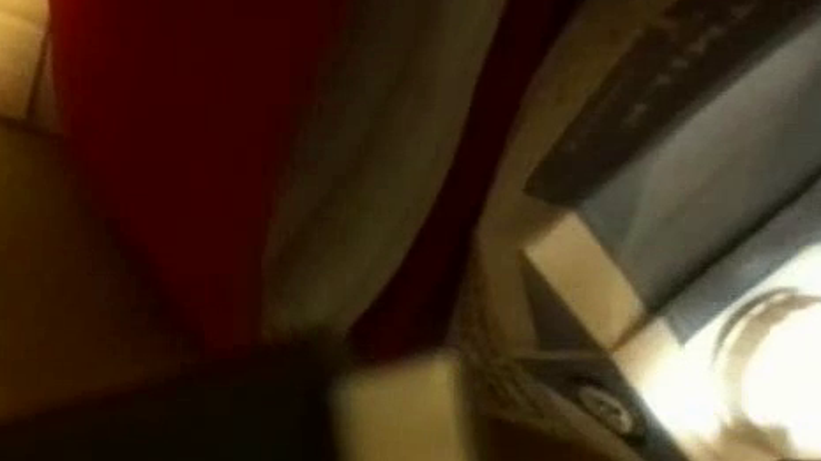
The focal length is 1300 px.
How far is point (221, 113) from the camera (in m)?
0.272
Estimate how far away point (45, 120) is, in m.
0.418
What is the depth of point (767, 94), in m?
0.202
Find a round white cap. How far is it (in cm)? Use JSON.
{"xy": [809, 359], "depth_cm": 19.8}
